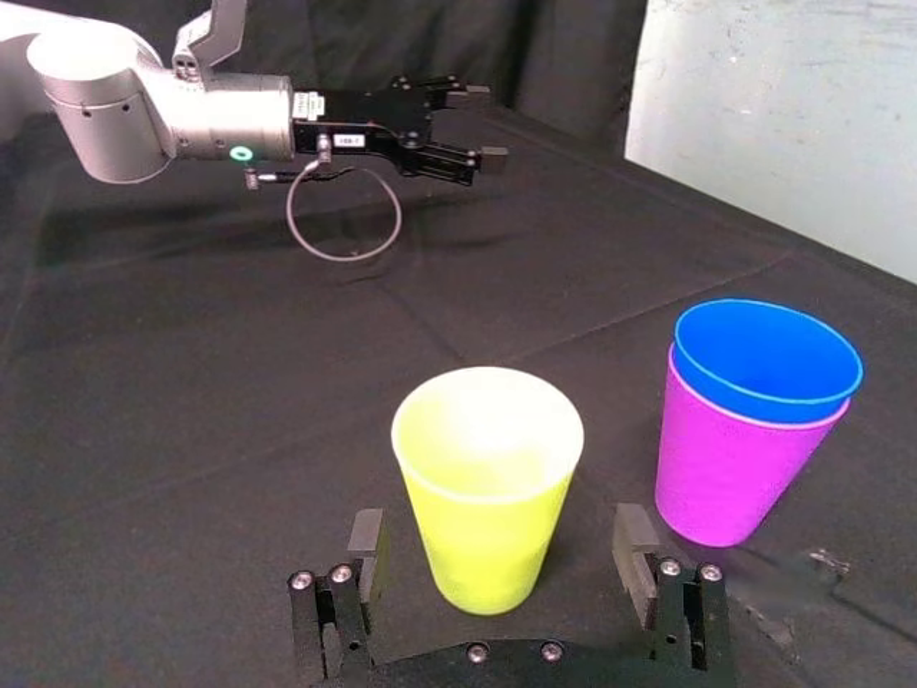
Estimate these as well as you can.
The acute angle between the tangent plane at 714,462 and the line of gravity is 8°.
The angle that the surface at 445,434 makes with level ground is 75°.
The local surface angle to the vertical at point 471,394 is 18°.
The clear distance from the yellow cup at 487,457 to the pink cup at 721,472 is 5 centimetres.
